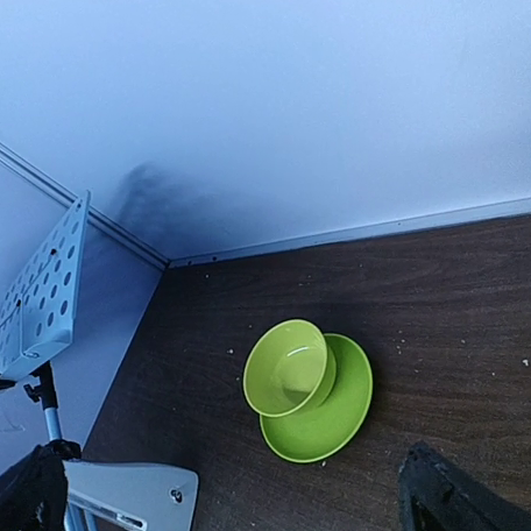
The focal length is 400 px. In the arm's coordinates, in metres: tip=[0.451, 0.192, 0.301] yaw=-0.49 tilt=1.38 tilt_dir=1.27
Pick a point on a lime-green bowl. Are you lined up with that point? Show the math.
Lime-green bowl: pixel (290, 369)
Spot straight below the gripper: (478, 528)
Gap right in the image ≈ -0.147 m
Gap up in the image ≈ 0.237 m
Image right, in the arm's axes = (cos(yaw), sin(yaw)) = (cos(-0.49), sin(-0.49)) = (0.882, -0.471)
Image up, in the arm's axes = (-sin(yaw), cos(yaw)) = (0.471, 0.882)
Move = gap right * image right + gap up * image up = -0.147 * (0.882, -0.471) + 0.237 * (0.471, 0.882) = (-0.018, 0.278) m
Target = tip + move = (0.451, 0.192) + (-0.018, 0.278) = (0.433, 0.470) m
Length of the move = sqrt((-0.018)^2 + 0.278^2) = 0.279 m
Lined up (within 0.02 m)? 0.279 >= 0.02, so no
